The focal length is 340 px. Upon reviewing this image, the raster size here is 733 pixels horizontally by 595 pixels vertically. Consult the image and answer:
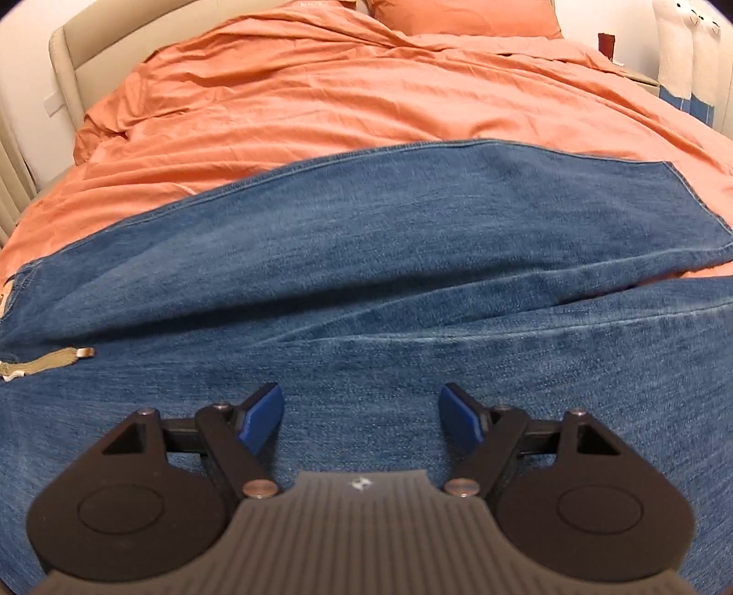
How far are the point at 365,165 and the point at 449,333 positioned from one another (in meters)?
0.195

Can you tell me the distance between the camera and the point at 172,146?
17.94 inches

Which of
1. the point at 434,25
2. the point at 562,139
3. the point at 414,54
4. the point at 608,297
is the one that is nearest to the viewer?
the point at 608,297

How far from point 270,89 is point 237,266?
1.758 feet

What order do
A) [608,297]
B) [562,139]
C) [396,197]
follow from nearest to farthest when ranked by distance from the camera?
[608,297] → [396,197] → [562,139]

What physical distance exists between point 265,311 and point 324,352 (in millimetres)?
60

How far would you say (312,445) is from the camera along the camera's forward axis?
146 mm

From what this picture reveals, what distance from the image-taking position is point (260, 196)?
0.297 metres

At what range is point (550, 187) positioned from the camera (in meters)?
0.237

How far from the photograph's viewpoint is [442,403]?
0.130m

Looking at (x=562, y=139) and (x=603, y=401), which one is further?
(x=562, y=139)

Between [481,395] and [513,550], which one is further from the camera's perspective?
[481,395]

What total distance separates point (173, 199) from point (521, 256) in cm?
36.0

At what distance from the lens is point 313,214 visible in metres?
0.265

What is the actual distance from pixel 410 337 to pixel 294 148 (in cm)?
27.7

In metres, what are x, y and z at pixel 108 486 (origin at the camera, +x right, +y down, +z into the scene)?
(-0.051, 0.036, 0.047)

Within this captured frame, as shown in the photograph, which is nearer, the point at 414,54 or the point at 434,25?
the point at 414,54

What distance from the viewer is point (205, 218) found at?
29.5 cm

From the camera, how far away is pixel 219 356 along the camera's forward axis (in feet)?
0.595

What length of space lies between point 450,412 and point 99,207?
0.513 meters

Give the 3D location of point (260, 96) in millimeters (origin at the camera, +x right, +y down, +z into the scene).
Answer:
(-196, -406, 543)

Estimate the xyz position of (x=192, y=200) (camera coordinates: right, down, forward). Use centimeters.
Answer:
(-18.3, -11.5, 32.0)

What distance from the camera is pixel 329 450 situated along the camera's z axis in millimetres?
144
